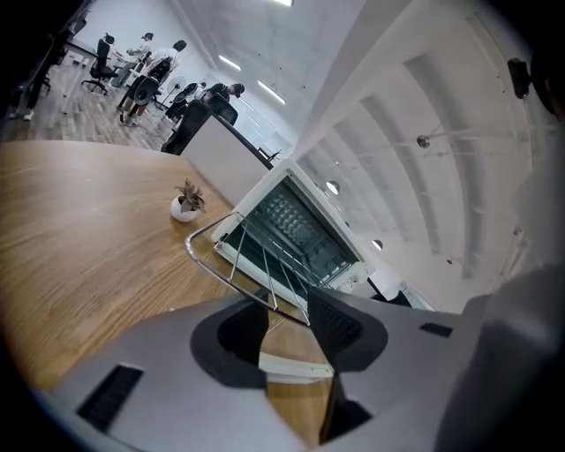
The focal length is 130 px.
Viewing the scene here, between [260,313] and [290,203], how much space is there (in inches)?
18.64

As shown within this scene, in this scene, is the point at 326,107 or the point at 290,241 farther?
the point at 326,107

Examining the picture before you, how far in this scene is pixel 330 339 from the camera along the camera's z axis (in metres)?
0.07

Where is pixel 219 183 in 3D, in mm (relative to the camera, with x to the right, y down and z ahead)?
(-302, -189, 559)

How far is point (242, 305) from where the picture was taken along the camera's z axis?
6.4 centimetres

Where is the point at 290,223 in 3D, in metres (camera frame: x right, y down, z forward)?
(0.022, -0.003, 0.558)

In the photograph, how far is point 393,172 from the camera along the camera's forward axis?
3.00 meters

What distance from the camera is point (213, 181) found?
0.56 meters

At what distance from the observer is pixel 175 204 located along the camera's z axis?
241 millimetres

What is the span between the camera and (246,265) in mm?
309

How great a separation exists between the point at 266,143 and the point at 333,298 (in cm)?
523.9

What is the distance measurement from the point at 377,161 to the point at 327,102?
286.3cm

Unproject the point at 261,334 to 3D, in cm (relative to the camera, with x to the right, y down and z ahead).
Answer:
(-1.7, 8.0, 8.0)

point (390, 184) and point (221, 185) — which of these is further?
point (390, 184)

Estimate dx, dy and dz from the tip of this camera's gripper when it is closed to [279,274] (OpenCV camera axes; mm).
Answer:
(-27, 101, 281)

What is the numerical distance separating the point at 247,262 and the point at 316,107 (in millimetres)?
2204

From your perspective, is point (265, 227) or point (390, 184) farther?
point (390, 184)

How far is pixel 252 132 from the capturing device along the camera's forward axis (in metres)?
4.12

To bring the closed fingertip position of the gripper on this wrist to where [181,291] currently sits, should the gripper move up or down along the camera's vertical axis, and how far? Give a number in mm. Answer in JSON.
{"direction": "down", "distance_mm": 53}

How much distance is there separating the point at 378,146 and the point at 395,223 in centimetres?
345.0

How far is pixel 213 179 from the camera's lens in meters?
0.55

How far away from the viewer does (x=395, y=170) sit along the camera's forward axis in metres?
2.89

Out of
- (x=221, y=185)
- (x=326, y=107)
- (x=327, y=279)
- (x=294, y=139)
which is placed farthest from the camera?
(x=294, y=139)

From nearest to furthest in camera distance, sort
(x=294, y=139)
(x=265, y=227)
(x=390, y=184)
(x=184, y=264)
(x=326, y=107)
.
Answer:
(x=184, y=264)
(x=265, y=227)
(x=326, y=107)
(x=390, y=184)
(x=294, y=139)

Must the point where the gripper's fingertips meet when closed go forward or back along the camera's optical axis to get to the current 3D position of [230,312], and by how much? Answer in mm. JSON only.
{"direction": "back", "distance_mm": 54}

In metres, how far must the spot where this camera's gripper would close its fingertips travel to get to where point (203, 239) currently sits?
0.28

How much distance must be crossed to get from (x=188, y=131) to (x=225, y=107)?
39.6cm
